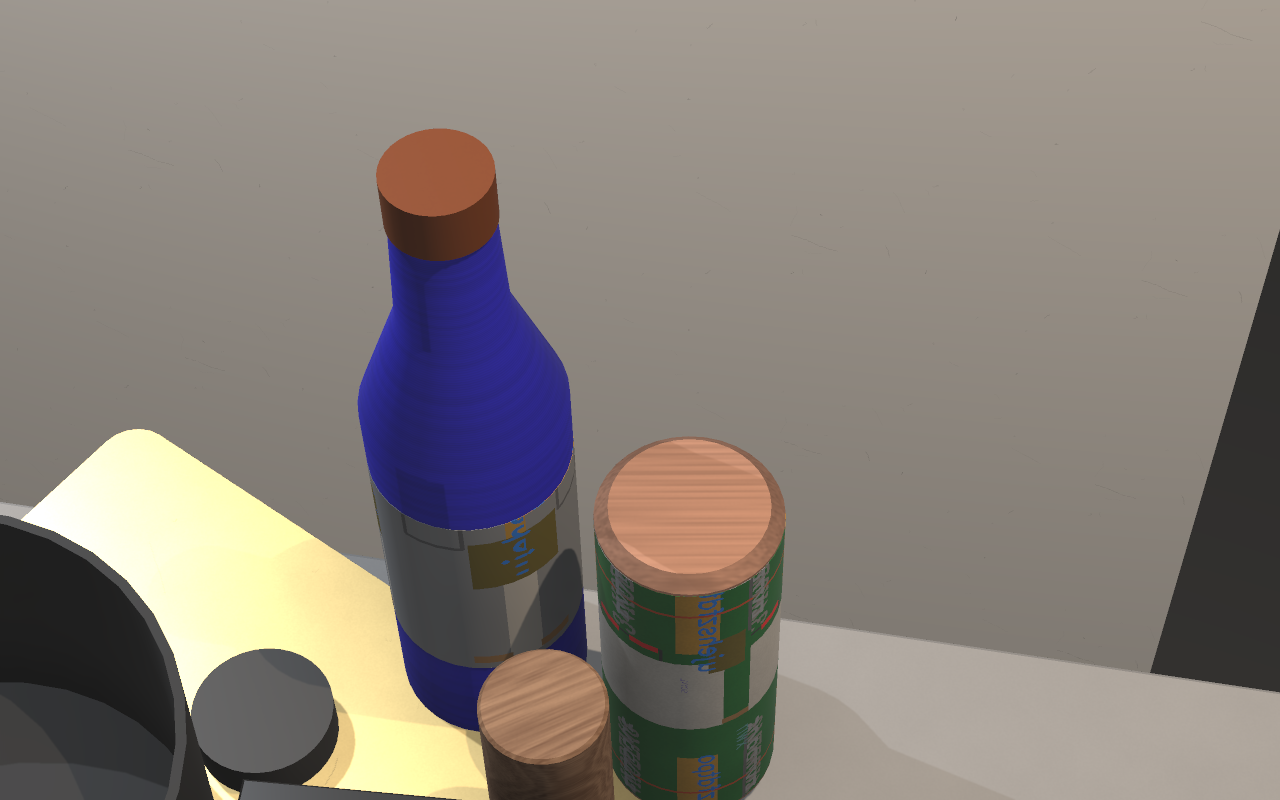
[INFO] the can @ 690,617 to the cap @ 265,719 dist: 6.8 inches
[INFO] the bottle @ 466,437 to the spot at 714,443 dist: 2.8 inches
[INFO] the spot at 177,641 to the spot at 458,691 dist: 4.1 inches
